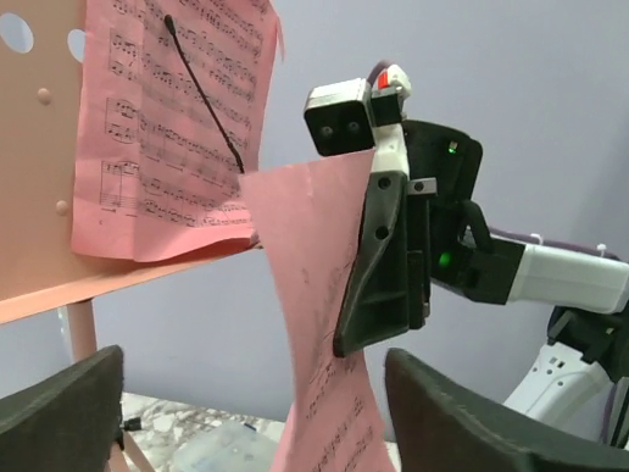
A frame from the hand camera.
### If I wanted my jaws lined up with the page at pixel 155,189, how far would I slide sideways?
Maybe 82 mm left.

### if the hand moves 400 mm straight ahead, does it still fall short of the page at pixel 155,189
no

